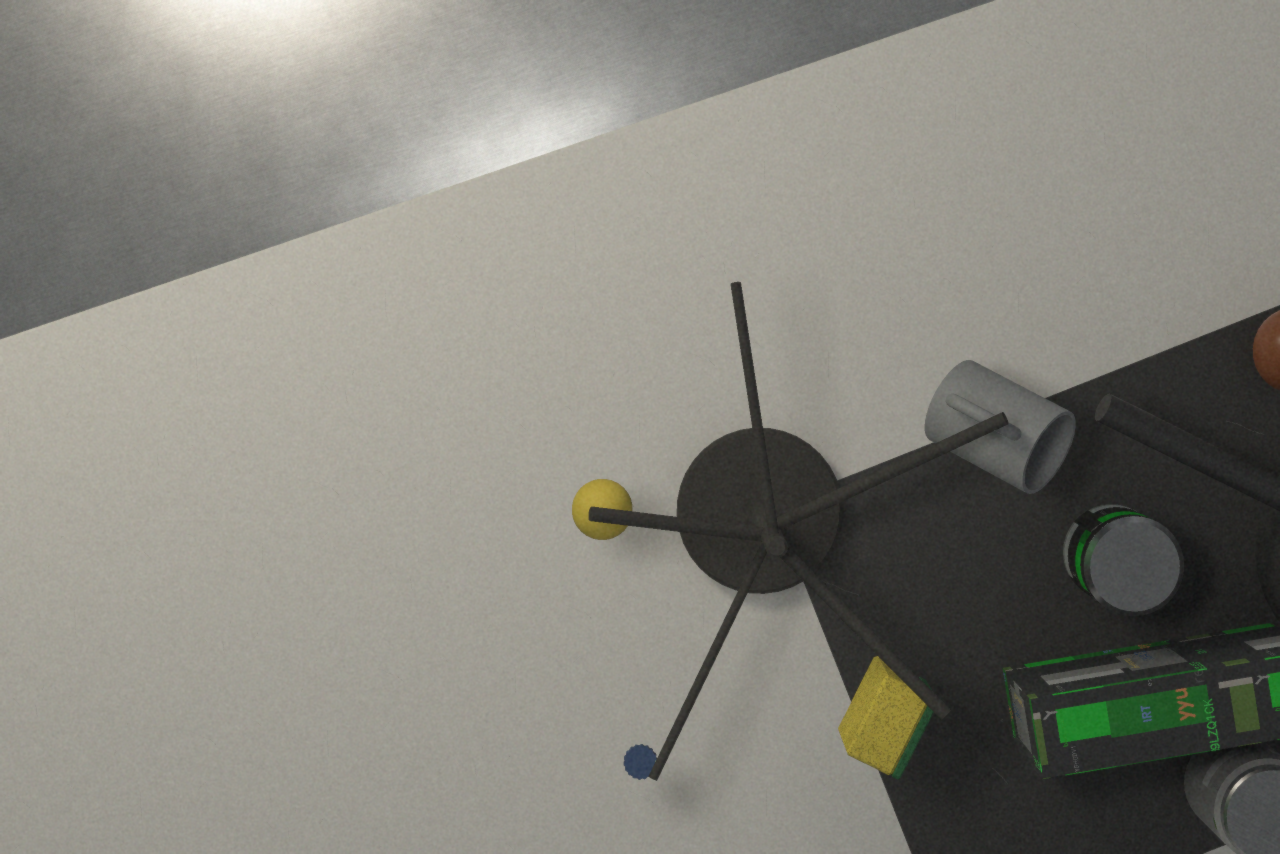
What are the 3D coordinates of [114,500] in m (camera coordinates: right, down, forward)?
(-0.407, 0.057, 2.152)

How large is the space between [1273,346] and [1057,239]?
183mm

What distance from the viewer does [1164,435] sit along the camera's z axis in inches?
79.15

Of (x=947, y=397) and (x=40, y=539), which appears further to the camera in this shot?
(x=40, y=539)

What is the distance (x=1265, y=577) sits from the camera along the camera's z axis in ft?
6.965

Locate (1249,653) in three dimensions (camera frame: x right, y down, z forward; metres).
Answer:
(0.447, 0.166, 2.038)

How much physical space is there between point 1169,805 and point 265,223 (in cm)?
131.6

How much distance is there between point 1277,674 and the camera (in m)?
2.007

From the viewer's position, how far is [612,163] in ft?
7.007

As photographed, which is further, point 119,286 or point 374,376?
point 119,286

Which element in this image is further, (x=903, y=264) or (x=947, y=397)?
(x=903, y=264)

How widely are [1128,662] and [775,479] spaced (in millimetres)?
300

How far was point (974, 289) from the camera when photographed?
2141 millimetres

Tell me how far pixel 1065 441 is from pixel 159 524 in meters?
0.698

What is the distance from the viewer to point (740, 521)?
2.138 metres

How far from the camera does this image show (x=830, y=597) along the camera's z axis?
74.43 inches

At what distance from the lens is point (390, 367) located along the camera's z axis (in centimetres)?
214.5
